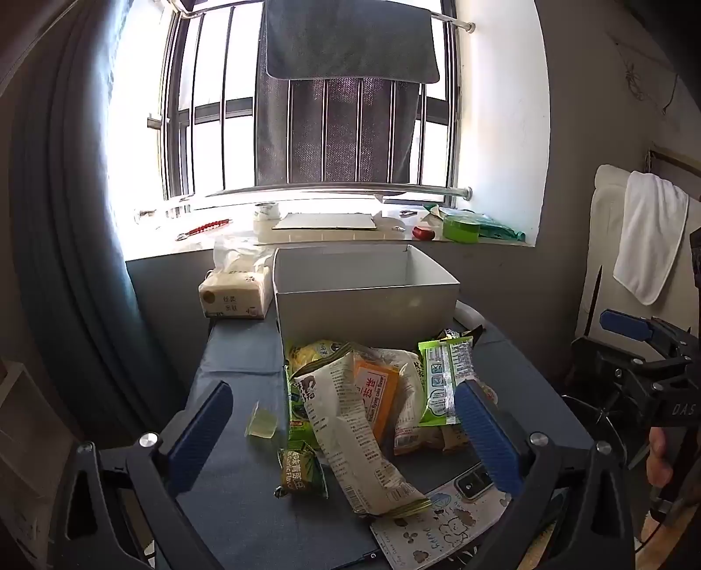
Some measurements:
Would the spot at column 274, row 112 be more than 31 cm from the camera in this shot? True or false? True.
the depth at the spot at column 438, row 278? About 46.0 cm.
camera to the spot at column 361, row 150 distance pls About 87.3 cm.
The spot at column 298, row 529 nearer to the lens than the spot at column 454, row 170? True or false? True.
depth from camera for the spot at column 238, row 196 About 88.4 cm.
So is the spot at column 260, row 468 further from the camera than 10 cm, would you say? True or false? True.
